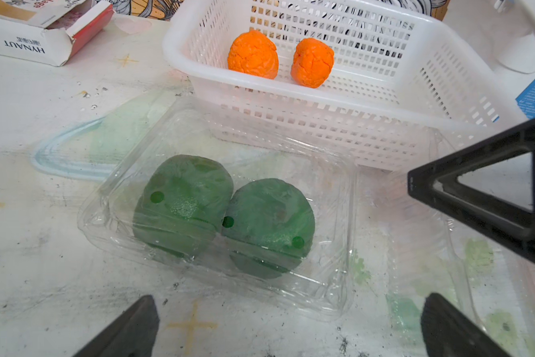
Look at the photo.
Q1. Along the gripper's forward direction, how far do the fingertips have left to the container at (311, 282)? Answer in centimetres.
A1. around 9.3 centimetres

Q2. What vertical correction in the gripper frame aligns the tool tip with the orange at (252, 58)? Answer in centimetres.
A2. 4.1 centimetres up

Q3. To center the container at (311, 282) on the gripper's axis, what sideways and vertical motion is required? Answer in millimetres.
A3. 14 millimetres to the right; 97 millimetres down

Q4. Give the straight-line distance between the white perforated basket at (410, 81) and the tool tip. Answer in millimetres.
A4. around 425 millimetres

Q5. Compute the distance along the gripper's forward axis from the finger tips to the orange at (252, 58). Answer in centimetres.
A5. around 28.6 centimetres

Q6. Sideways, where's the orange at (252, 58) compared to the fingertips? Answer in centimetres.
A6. 5.0 centimetres to the left

